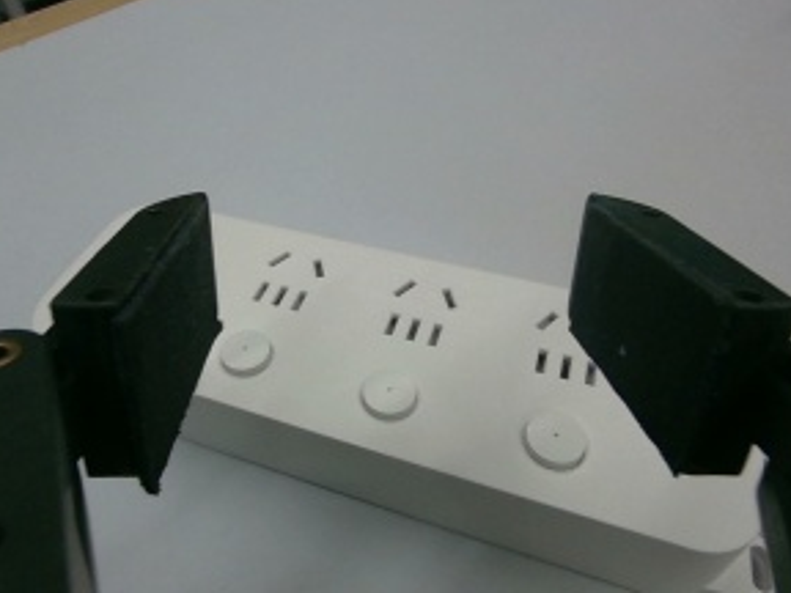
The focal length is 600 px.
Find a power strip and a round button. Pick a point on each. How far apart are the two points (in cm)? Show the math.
Power strip: pixel (405, 382), depth ≈ 16.0 cm
Round button: pixel (553, 435), depth ≈ 14.7 cm
Offset in the image plane ≈ 3.7 cm
Depth offset = 16.0 - 14.7 = 1.3 cm
Straight-line distance = √(offset in the image plane² + depth offset²) = √(3.7² + 1.3²) = 3.9 cm
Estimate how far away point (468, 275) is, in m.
0.187
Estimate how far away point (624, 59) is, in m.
0.327
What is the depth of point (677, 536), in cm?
13.0
